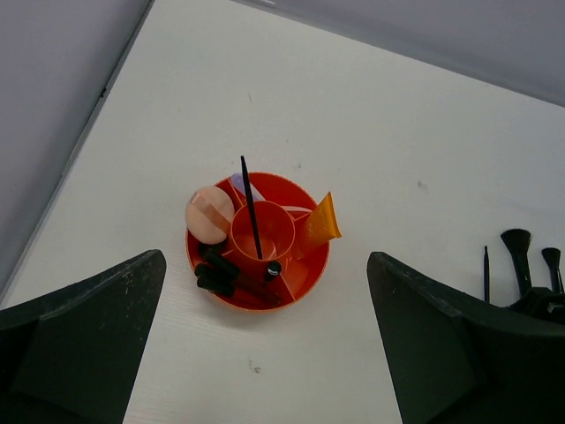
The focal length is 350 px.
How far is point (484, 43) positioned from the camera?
2.001 feet

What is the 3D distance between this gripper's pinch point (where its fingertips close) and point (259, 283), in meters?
0.20

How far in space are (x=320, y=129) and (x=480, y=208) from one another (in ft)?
0.90

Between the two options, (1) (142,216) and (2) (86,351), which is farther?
(1) (142,216)

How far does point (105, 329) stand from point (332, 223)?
9.52 inches

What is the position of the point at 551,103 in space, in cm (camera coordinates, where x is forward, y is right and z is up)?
(63.8, 51.0, 21.3)

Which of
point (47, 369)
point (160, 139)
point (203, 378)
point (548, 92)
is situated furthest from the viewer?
point (548, 92)

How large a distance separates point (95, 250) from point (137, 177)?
0.342 ft

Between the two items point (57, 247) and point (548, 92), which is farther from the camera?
point (548, 92)

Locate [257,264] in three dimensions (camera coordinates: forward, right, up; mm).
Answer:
(320, -20, -43)

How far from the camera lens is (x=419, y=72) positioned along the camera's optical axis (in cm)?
60.5

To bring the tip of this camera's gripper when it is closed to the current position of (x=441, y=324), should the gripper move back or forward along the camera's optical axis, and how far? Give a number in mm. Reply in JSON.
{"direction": "back", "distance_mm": 67}

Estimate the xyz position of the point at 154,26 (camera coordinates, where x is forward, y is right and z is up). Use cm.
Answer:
(53.7, -19.5, 30.1)

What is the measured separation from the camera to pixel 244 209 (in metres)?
0.34

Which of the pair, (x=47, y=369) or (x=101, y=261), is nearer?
(x=47, y=369)

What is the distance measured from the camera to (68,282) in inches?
15.35

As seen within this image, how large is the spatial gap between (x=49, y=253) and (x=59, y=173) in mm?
111

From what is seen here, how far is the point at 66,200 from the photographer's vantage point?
420 mm

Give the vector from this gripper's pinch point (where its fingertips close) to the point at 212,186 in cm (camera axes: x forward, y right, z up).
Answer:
(19.9, -6.2, 4.8)

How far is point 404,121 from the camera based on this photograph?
56.0 centimetres

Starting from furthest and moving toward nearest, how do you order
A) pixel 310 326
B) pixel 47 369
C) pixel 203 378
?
pixel 310 326, pixel 203 378, pixel 47 369

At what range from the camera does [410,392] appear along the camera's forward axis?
0.10 metres

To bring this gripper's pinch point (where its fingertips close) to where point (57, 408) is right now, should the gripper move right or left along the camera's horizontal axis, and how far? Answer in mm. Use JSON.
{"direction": "left", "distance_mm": 46}

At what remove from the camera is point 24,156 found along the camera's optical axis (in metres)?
0.41

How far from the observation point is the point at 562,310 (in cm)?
34.1

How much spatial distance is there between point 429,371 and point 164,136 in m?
0.46

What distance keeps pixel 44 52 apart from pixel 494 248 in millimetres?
652
